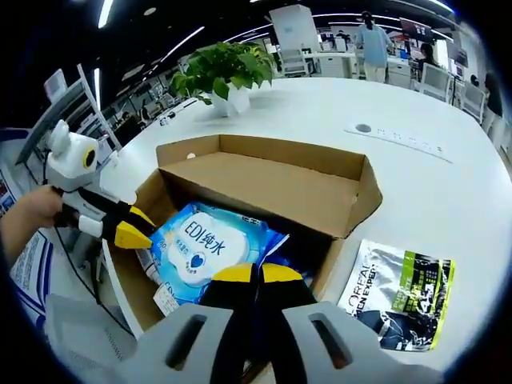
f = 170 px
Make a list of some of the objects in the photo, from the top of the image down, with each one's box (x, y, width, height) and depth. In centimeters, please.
green potted plant: [170, 42, 104, 74], 43.4 cm
white office chair: [279, 50, 31, 27], 242.2 cm
white cabinet: [318, 57, 33, 21], 208.8 cm
brown cardboard box: [109, 135, 273, 195], 16.5 cm
blue wet wipes pack: [150, 202, 137, 103], 16.4 cm

